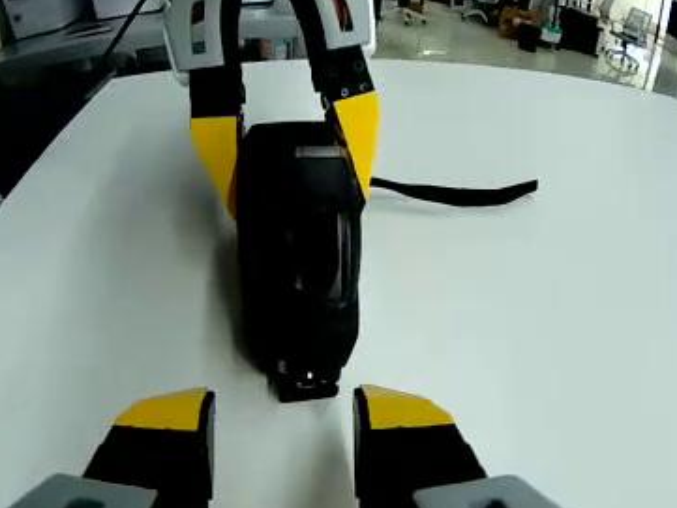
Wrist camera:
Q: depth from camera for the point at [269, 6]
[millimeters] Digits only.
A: 957
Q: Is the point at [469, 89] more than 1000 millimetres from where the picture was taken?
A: No
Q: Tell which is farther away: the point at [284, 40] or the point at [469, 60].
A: point at [469, 60]
